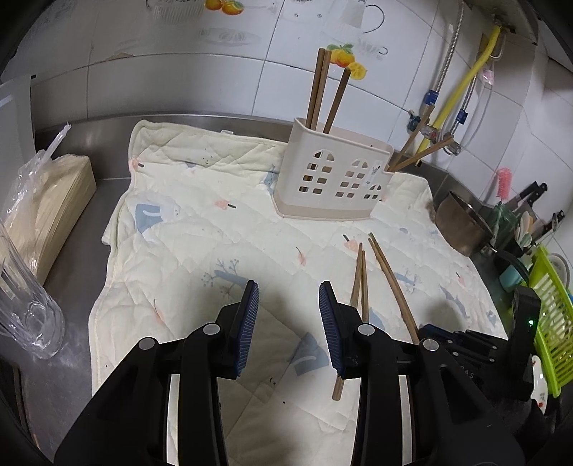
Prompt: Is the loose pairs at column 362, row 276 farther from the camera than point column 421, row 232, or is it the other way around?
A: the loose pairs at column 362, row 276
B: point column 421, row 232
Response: B

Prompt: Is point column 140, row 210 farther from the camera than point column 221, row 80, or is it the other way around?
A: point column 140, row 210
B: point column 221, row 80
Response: B

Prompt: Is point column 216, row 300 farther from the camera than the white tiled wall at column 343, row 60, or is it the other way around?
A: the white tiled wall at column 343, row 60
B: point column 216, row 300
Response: A

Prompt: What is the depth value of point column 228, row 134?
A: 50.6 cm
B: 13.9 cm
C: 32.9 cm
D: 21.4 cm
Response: C

